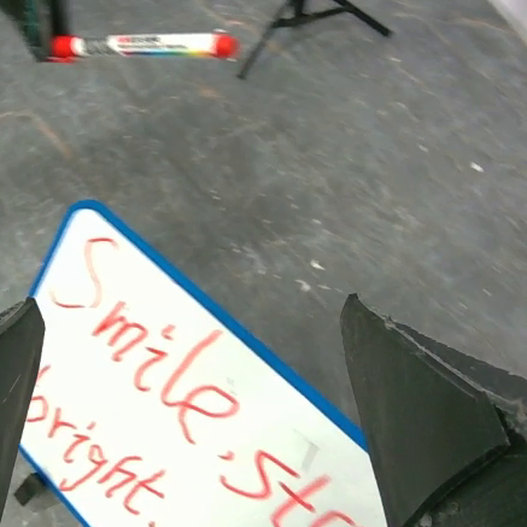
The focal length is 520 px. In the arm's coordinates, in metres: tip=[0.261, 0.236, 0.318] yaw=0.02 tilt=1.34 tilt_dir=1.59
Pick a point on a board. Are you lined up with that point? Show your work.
Board: pixel (185, 443)
Going straight down, the gripper lands at: (199, 413)
Error right in the picture ≈ -0.010 m
Error up in the picture ≈ -0.015 m
Picture right, in the arm's axes = (cos(yaw), sin(yaw)) = (cos(0.02), sin(0.02)) = (1.000, 0.020)
Picture up, in the arm's axes = (-sin(yaw), cos(yaw)) = (-0.020, 1.000)
Move = error right × picture right + error up × picture up = -0.010 × (1.000, 0.020) + (-0.015) × (-0.020, 1.000) = (-0.010, -0.015) m
New position = tip + move = (0.261, 0.236) + (-0.010, -0.015) = (0.251, 0.221) m
Length of the move = √((-0.010)² + (-0.015)²) = 0.018 m
Lined up (within 0.02 m)? 0.018 < 0.02, so yes
